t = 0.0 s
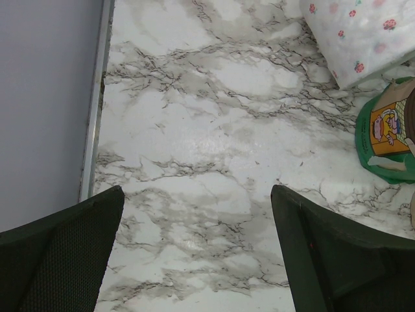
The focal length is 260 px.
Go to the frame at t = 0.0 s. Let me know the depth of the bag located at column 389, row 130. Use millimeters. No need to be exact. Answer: 242
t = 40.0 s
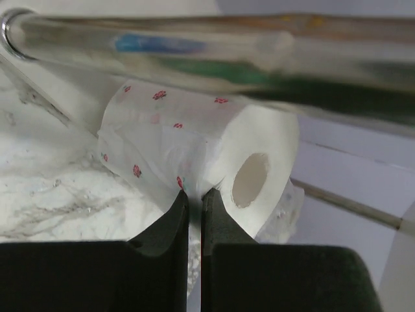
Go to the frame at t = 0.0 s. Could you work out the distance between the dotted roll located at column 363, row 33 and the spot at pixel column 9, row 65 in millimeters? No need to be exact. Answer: 348
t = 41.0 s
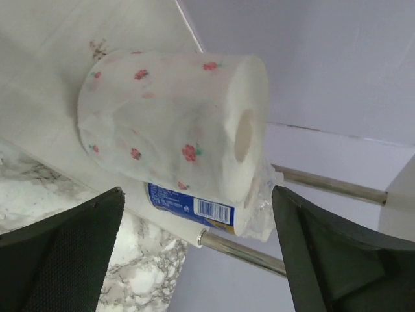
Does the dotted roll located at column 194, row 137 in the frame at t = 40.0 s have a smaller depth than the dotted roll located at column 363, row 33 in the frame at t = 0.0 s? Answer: yes
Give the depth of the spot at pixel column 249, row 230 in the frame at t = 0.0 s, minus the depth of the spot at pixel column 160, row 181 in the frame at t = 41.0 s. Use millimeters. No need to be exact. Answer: 144
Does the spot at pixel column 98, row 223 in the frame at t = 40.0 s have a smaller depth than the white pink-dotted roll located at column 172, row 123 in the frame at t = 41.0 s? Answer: no
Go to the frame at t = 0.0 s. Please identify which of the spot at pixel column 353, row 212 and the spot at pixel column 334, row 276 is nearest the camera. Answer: spot at pixel column 334, row 276
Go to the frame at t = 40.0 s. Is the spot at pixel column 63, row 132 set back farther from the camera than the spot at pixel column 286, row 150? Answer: yes
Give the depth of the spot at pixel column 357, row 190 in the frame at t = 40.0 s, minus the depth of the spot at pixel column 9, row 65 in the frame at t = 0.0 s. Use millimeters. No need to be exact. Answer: 340
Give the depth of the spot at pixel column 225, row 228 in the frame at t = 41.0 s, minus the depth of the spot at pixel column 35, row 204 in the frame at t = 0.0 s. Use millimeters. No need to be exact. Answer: -47
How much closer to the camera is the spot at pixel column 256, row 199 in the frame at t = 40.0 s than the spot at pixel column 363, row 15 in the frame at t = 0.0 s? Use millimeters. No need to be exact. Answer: 54
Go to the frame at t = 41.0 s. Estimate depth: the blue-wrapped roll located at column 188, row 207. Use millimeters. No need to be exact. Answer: 259
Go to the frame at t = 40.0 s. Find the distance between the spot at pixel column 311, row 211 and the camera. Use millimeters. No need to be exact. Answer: 617
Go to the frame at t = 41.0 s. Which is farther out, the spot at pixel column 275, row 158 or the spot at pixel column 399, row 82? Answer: spot at pixel column 275, row 158
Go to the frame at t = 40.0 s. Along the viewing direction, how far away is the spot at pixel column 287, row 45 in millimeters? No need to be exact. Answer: 62
